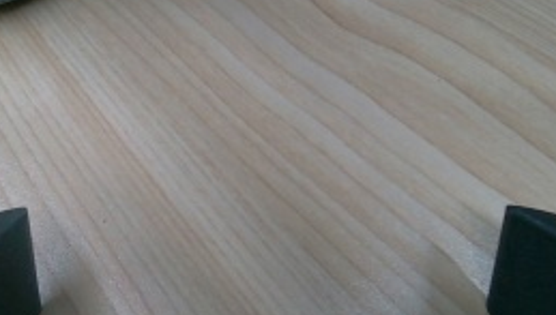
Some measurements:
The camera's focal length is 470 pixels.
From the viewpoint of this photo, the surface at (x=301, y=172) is 12.6cm away.
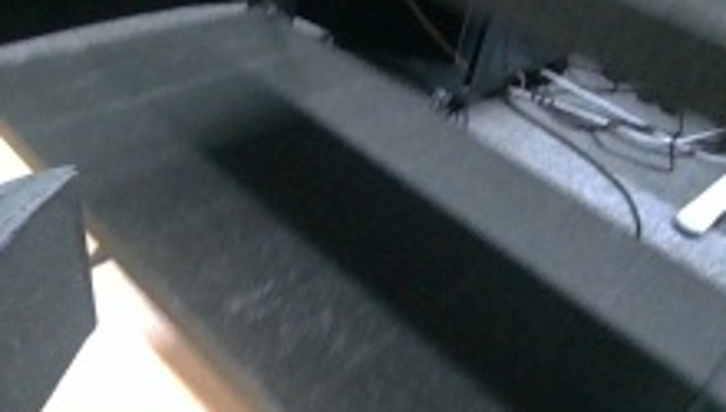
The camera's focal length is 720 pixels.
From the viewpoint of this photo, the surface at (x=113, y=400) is 34.3cm away.
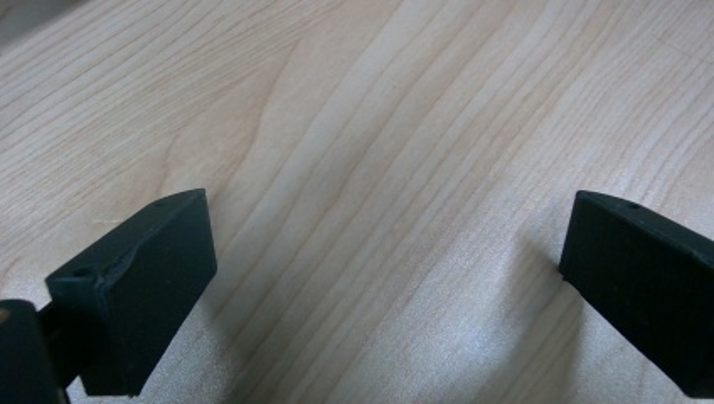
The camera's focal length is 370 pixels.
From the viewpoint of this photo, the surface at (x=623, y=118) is 14.8cm away.
